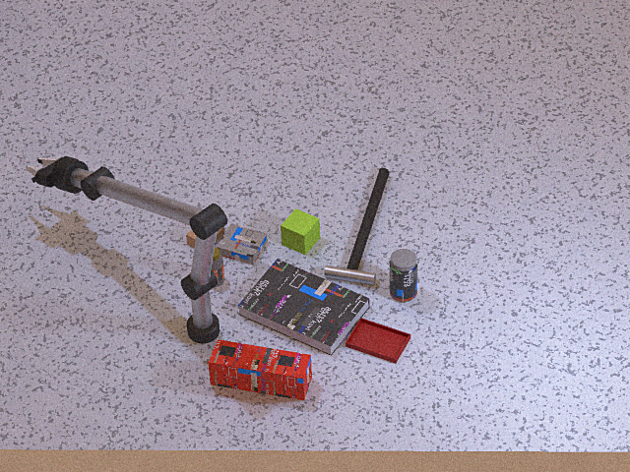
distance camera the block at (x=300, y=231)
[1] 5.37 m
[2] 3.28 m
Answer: [1] 5.37 m
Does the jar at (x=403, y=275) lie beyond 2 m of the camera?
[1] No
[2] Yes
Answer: [2] Yes
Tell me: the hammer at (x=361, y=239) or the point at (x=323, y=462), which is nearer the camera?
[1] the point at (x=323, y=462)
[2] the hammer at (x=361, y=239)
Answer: [1] the point at (x=323, y=462)
